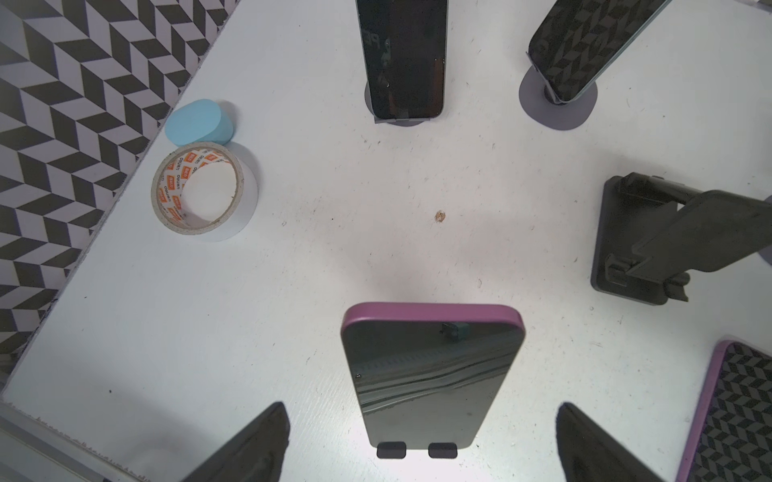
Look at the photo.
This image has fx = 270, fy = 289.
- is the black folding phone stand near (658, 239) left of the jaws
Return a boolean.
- false
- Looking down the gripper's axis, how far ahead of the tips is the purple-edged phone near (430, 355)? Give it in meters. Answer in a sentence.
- The approach-axis offset between the TCP and the purple-edged phone near (430, 355) is 0.023m.
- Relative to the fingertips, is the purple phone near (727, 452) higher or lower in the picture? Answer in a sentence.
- The purple phone near (727, 452) is lower in the picture.
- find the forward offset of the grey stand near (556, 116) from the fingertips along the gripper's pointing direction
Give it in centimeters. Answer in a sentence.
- In the gripper's forward direction, the gap from the tips to the grey stand near (556, 116) measures 27.6cm.
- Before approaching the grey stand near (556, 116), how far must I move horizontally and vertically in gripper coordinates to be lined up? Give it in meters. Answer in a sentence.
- It's 0.160m to the right and 0.091m up in the gripper's frame.
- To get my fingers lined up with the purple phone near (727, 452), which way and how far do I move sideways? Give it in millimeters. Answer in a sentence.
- The off-center distance of the purple phone near (727, 452) from the gripper centerline is 285mm to the right.
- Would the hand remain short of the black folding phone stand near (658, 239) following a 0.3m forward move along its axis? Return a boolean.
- false
